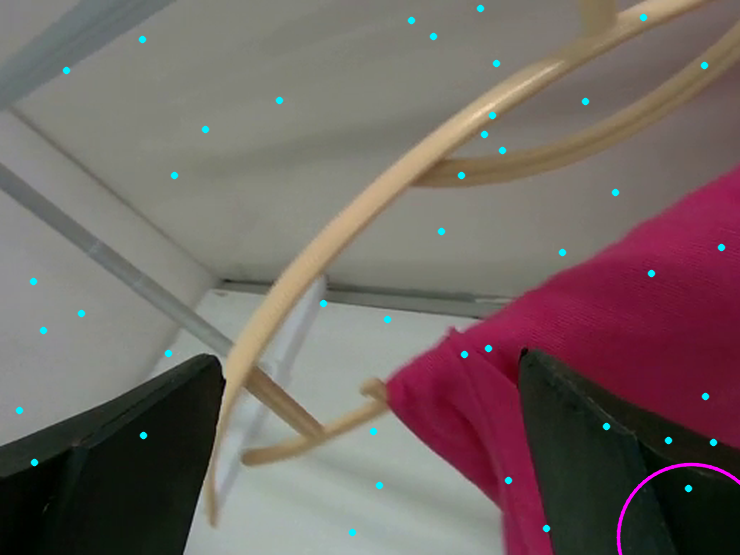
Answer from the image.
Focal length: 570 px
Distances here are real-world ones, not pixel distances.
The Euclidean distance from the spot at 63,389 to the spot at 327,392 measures 19.8 in.
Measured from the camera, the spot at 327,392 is 29.5 in away.
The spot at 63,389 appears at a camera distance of 37.6 in.
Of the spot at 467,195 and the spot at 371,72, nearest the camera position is the spot at 371,72.
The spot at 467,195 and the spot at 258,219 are 14.4 in apart.
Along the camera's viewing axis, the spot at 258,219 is 32.0 in out.
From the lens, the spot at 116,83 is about 26.5 in away.
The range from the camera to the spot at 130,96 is 26.9 in.
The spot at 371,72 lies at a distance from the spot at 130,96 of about 14.2 in.
